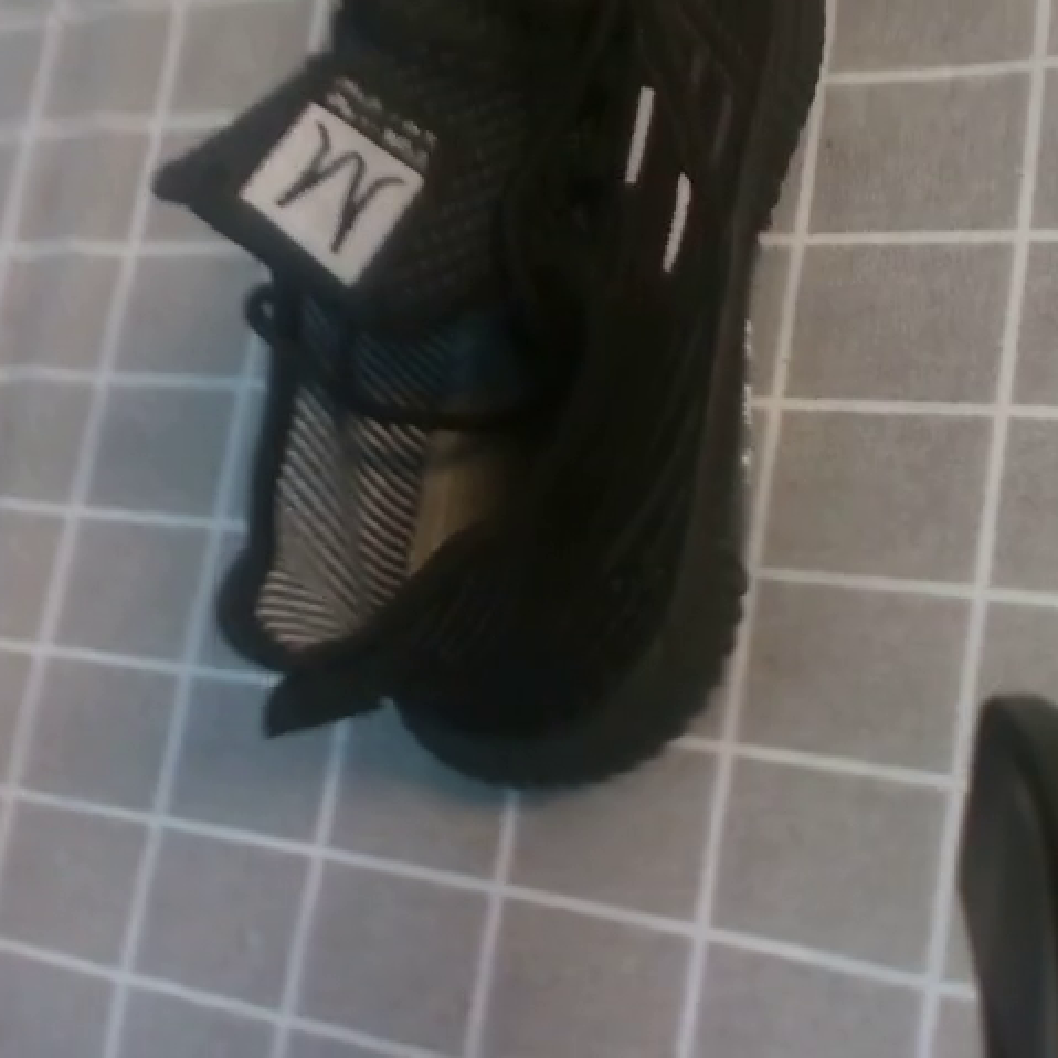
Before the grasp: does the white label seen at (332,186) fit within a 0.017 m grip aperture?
no

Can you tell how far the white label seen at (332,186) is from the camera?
25.9 cm

